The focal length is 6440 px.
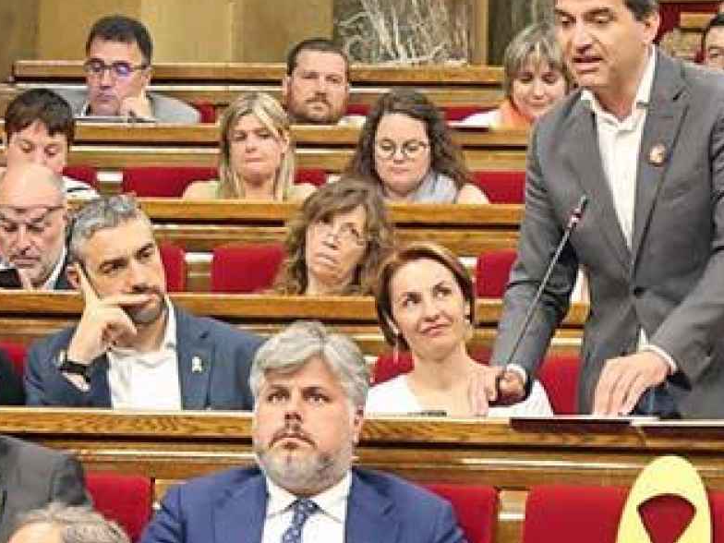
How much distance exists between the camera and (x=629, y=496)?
28.4ft

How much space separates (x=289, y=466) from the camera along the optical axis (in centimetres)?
913

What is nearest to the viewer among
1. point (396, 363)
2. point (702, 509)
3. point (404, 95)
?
point (702, 509)

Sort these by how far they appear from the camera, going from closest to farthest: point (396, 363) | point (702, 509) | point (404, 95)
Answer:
point (702, 509) → point (396, 363) → point (404, 95)

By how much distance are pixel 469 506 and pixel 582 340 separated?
145 centimetres

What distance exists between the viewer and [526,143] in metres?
17.3

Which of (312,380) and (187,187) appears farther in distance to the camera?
(187,187)

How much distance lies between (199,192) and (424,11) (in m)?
6.53

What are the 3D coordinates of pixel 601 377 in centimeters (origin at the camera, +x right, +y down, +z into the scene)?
(35, 16, 946)

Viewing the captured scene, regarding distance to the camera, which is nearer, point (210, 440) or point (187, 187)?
point (210, 440)

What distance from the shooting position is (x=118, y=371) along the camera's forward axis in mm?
11672

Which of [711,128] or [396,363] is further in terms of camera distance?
[396,363]

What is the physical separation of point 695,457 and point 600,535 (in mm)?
316

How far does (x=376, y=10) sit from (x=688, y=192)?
12893 mm

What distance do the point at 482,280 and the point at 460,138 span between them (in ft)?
11.1

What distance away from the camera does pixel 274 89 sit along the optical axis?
20483 mm

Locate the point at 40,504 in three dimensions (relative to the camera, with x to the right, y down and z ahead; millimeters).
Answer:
(-470, 340, 9405)

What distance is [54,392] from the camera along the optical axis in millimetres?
11541

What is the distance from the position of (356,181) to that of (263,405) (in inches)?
155

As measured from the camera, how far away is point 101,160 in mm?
17315

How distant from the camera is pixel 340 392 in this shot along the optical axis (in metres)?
9.20

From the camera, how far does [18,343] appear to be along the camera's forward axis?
12567 millimetres

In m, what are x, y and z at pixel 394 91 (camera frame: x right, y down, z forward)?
(0.08, -0.44, 15.71)
